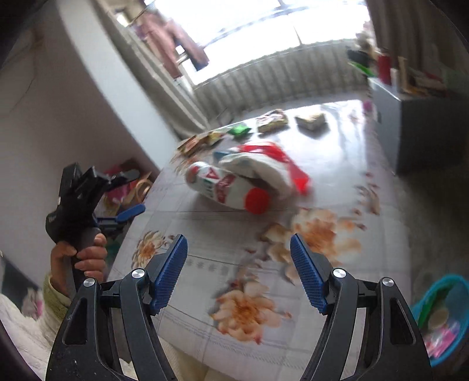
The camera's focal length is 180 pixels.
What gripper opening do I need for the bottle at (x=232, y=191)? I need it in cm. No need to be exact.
5 centimeters, roughly.
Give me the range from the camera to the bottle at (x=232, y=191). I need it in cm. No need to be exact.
It's about 26 centimeters away.
